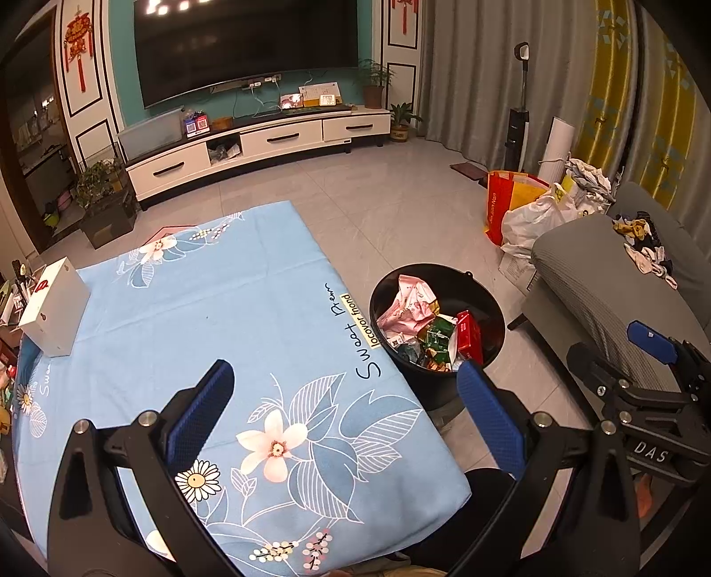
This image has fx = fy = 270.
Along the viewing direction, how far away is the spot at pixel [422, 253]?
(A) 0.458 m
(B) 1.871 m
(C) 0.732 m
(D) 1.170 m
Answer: (D)
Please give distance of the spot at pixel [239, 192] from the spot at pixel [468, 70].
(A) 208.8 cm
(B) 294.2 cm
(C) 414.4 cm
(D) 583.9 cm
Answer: (A)
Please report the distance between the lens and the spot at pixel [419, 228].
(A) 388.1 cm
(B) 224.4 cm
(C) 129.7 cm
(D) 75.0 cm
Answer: (C)
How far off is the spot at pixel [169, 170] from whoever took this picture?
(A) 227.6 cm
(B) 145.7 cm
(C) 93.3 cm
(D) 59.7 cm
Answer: (B)
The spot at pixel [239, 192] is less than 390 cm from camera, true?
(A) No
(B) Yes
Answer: (B)
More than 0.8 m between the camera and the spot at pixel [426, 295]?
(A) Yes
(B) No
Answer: (B)
